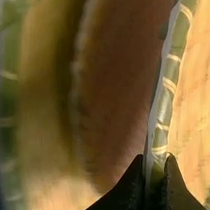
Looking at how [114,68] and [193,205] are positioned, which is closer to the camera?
[193,205]

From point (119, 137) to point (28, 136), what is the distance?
0.187 feet

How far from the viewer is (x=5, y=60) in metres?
0.131

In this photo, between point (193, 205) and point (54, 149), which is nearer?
point (193, 205)

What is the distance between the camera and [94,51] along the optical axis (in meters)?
0.161

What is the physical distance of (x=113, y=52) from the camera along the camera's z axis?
176 millimetres

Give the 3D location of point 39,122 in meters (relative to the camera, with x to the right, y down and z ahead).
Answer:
(-0.026, 0.007, 0.158)

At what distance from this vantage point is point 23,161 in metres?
0.157

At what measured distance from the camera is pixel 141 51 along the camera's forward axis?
0.662 feet

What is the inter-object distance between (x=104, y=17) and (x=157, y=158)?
0.230 ft

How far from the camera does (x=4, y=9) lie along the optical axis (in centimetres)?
11.9

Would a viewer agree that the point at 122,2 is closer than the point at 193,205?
No

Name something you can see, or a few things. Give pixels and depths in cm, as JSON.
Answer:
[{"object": "mat", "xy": [40, 133], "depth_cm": 16.1}, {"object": "orange-brown disc", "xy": [129, 58], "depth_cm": 19.0}]

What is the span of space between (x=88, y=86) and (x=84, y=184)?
0.059 m

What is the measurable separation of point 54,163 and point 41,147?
0.014 meters

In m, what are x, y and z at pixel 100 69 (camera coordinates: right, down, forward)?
(-0.001, -0.016, 0.169)

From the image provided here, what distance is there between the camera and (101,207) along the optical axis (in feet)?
0.295

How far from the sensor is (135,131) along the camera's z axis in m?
0.212
